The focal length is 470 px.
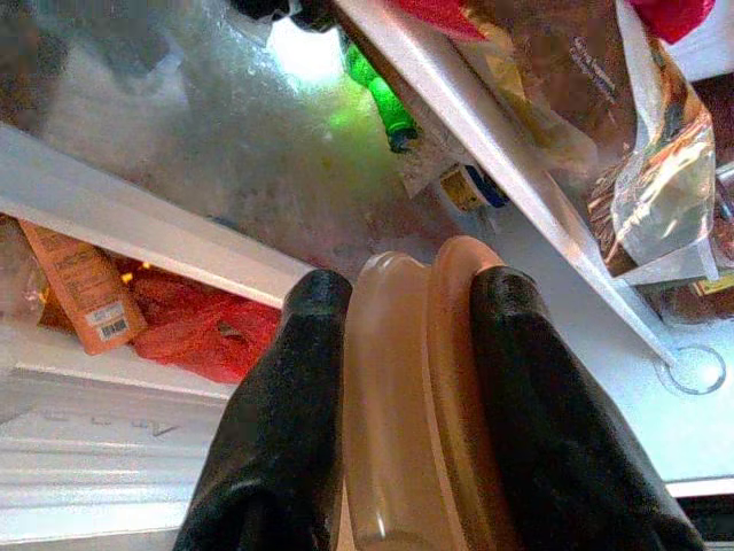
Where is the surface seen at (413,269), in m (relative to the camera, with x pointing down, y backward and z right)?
(-0.001, -0.096, 0.010)

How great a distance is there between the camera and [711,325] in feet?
1.439

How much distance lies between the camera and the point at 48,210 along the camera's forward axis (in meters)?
0.195

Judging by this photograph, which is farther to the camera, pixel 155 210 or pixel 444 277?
pixel 155 210

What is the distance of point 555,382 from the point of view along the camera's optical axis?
6.3 centimetres

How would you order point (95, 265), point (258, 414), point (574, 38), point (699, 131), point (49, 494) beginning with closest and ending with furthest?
point (258, 414)
point (574, 38)
point (699, 131)
point (95, 265)
point (49, 494)

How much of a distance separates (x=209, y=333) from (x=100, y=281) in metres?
0.097

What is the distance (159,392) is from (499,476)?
42.7cm

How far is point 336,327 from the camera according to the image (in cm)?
7.9

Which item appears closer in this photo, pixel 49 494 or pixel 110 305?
pixel 110 305

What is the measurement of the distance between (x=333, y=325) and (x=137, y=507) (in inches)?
26.98

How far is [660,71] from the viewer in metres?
0.140

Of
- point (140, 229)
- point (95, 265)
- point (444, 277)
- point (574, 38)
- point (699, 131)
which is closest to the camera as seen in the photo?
point (444, 277)

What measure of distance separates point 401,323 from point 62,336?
14.45 inches

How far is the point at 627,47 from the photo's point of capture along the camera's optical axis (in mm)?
129

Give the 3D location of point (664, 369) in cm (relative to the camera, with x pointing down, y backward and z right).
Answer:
(9.5, -45.7, 29.7)

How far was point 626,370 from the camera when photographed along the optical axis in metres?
0.475

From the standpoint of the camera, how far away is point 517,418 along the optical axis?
0.061 m

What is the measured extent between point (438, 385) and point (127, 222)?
0.199 metres

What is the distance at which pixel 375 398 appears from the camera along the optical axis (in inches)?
2.74

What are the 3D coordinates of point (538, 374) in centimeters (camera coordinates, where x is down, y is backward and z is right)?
(1.4, -6.4, 2.4)

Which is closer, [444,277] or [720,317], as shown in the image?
[444,277]

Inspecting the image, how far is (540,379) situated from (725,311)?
0.452 meters
